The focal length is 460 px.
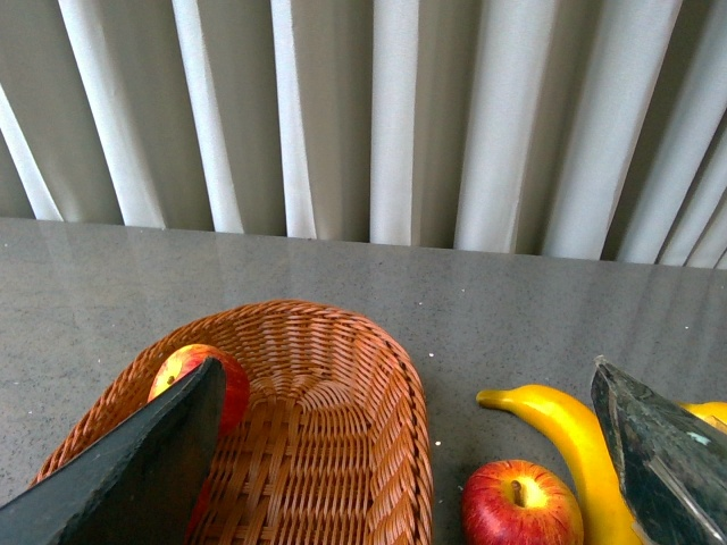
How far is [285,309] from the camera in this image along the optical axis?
425 mm

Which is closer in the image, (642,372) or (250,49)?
(642,372)

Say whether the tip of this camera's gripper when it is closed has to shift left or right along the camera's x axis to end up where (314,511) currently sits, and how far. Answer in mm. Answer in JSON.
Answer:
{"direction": "left", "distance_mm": 42}

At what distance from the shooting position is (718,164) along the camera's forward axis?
561mm

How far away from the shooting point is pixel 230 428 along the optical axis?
1.128 ft

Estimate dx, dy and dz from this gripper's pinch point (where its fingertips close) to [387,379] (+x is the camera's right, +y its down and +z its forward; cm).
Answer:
(1.1, 6.0, 26.2)

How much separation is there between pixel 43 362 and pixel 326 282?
1.069 feet

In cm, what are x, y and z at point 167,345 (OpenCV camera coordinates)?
(-16.8, 5.8, 38.8)

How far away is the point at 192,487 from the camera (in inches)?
3.40

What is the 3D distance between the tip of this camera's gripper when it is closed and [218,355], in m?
0.270

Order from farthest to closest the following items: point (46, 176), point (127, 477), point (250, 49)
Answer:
1. point (46, 176)
2. point (250, 49)
3. point (127, 477)

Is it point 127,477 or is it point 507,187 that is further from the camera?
point 507,187

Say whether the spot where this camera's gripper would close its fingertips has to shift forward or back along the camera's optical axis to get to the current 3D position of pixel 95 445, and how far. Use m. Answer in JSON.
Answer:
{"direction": "back", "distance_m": 0.031}

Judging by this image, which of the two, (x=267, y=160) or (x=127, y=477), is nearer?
(x=127, y=477)

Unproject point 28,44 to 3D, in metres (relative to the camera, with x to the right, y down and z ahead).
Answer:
(-0.448, -0.314, 0.604)

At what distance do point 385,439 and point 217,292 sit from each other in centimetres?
33.2

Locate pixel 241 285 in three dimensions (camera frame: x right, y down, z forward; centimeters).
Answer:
(-15.8, 0.9, 59.2)

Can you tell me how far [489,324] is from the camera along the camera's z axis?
1.730 feet

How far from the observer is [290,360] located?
1.427ft

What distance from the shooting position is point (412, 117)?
0.574m

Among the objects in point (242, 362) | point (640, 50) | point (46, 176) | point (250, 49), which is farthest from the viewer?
point (46, 176)

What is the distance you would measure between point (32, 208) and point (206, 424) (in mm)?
868

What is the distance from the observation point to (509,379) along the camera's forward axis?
1.476 ft

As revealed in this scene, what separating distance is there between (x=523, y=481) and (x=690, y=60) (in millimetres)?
531

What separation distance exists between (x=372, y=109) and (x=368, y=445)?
0.427 metres

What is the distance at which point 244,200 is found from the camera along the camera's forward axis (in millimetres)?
689

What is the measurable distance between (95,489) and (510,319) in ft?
1.699
